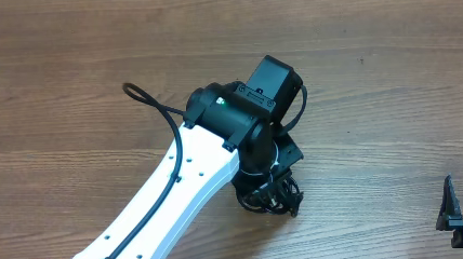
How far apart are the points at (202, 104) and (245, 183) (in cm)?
19.2
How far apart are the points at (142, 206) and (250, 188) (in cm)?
23.2
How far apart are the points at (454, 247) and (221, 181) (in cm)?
41.5
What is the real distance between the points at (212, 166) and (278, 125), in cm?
22.6
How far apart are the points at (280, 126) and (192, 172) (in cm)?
23.7
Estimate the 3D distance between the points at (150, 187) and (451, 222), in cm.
43.4
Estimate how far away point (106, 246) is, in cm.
42.3
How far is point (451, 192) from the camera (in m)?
0.727
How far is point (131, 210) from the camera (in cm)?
44.0
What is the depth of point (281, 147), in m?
0.667
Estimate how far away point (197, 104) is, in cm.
49.4
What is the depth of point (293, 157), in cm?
65.9
